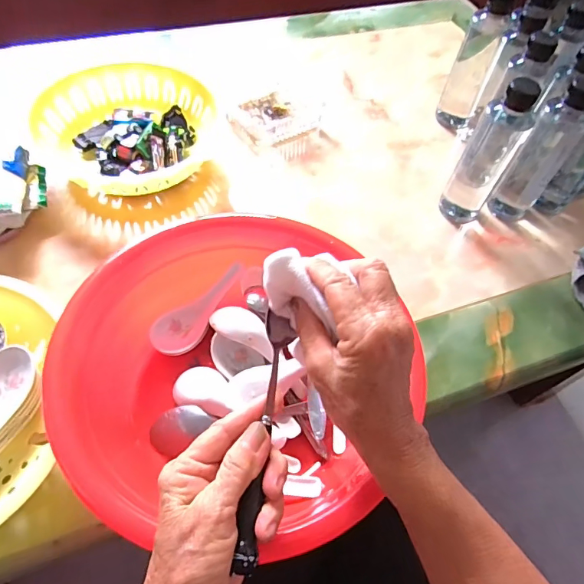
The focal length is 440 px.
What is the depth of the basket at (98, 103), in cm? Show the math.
Edge pixels: (28, 117), (217, 117)
True size ≈ 25.1 cm
Size in pixels = 217 - 28 = 189 px
Depth = focal length × true size / size in pixels = 440 × 25.1 / 189 = 58.4 cm
